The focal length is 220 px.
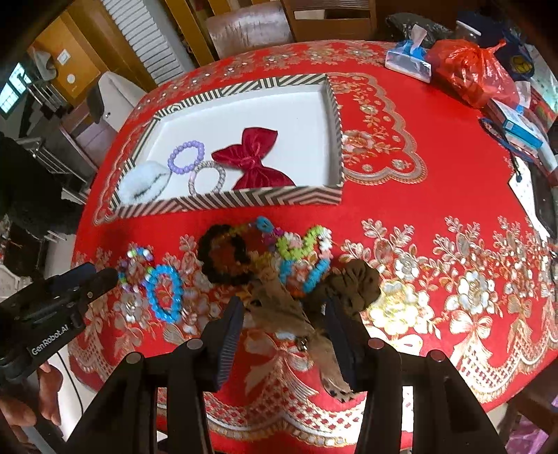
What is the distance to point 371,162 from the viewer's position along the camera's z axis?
0.224m

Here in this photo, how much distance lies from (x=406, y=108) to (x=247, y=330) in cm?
38.4

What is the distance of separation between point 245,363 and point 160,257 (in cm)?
16.2

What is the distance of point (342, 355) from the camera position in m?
0.079

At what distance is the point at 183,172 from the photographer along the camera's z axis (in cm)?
26.9

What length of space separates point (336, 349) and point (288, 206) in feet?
0.537

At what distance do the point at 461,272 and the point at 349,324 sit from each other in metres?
0.178

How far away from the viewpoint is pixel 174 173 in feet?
0.907

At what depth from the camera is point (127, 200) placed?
228mm

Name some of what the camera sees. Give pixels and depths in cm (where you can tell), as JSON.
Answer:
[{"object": "dark scrunchie", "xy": [223, 258], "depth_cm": 21.2}, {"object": "brown fabric hair bow", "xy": [279, 300], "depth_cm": 17.1}, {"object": "orange plastic bag", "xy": [467, 73]}]

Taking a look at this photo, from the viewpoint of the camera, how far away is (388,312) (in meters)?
0.173

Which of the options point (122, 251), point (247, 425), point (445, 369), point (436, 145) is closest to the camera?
point (445, 369)

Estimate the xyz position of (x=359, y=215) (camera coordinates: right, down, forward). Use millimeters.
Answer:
(80, -32, 208)

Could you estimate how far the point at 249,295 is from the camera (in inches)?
8.00

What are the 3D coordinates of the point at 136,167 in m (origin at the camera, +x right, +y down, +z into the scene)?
(-0.203, -0.111, 0.237)

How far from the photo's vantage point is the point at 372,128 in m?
0.242

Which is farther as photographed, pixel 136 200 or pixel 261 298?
pixel 136 200

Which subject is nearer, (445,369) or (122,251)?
(445,369)
